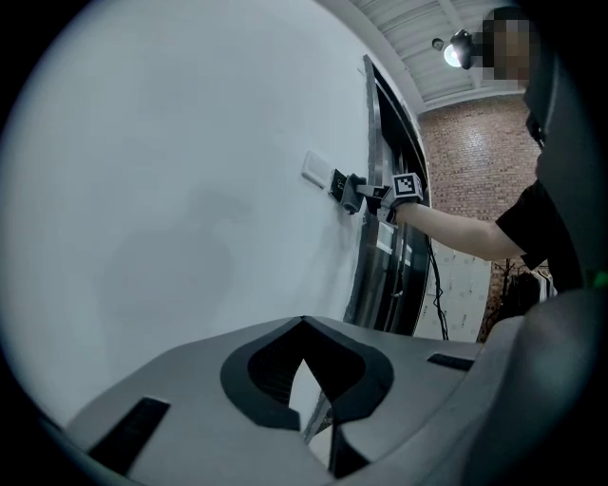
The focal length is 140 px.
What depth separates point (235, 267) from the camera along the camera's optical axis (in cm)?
25.5

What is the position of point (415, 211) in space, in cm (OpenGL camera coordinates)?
(29.2, 7.3, -31.3)

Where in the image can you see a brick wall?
(475,161)

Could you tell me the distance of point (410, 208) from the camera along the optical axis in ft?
1.052

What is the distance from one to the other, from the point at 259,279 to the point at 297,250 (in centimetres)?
11.1

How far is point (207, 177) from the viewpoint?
221 millimetres

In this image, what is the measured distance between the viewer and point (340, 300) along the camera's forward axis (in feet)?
1.421

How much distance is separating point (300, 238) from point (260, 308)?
182mm

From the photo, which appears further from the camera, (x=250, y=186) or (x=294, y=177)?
(x=294, y=177)

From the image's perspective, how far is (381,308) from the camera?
1.103m

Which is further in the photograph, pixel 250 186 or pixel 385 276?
pixel 385 276

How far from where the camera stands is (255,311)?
27.6 cm

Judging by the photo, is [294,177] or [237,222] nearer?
[237,222]

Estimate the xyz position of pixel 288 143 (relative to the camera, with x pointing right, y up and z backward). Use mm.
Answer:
(-37, 237, -317)

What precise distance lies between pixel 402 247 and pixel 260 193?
1.418 meters

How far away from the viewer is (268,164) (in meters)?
0.290

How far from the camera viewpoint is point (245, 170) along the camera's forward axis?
0.262 metres

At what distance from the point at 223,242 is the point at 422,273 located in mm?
2232
